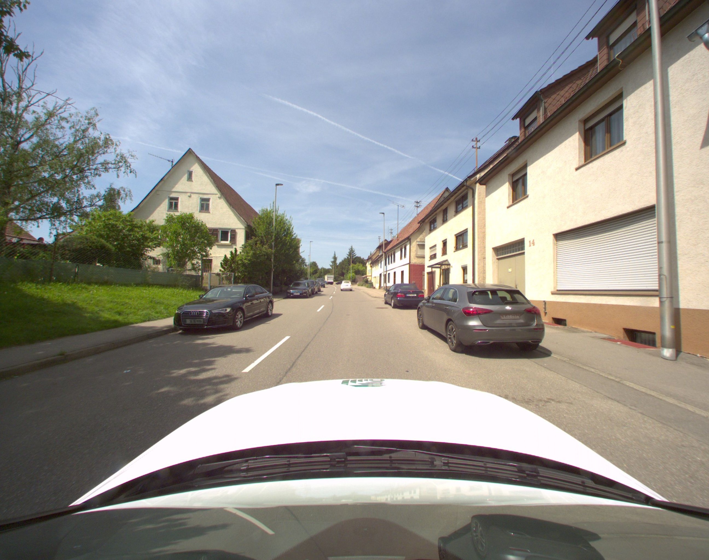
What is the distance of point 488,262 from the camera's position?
42.3 ft

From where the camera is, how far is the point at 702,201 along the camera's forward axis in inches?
194

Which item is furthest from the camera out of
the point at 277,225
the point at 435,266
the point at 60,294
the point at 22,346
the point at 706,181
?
the point at 277,225

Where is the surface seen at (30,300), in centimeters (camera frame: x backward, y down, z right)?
(-729, 60, -905)

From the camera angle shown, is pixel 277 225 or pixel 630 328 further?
pixel 277 225

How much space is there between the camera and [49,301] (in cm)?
776

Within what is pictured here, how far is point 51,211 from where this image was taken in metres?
16.6

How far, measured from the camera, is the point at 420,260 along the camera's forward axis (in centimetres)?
2464

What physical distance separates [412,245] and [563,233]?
1640 cm

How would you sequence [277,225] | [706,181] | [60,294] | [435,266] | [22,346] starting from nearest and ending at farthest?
[706,181] < [22,346] < [60,294] < [435,266] < [277,225]

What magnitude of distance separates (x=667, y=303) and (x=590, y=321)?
2.48m

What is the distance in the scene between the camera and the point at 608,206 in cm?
673

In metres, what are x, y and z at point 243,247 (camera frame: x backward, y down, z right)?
(-22.04, -2.58, -9.60)

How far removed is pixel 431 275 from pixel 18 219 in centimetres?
2204

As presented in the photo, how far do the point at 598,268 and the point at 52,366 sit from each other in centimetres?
1250

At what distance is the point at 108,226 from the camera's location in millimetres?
14848

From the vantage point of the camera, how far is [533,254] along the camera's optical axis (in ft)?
31.5

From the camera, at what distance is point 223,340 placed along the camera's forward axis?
6.97 metres

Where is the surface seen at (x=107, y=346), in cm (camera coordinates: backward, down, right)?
(-609, 154, -577)

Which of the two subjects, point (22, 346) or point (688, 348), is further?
point (22, 346)

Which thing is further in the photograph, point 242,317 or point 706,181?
point 242,317

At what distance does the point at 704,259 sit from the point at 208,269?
2530cm

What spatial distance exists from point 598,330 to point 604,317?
0.41 metres
